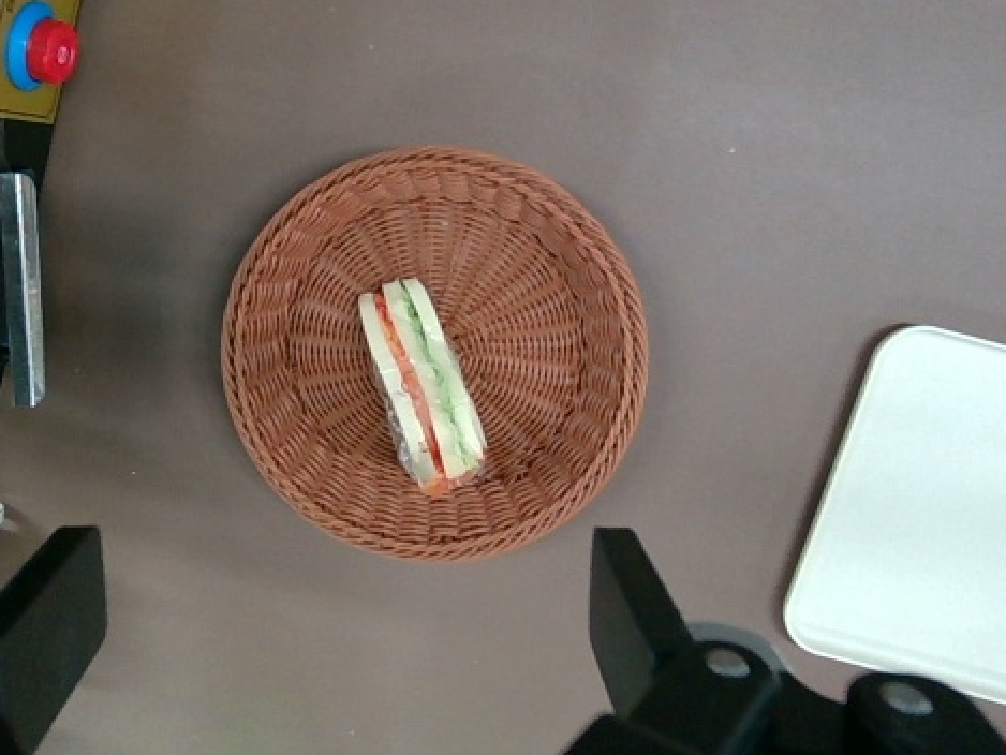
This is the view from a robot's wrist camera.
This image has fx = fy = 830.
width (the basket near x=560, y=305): 29.6cm
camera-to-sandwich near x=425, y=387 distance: 54.2cm
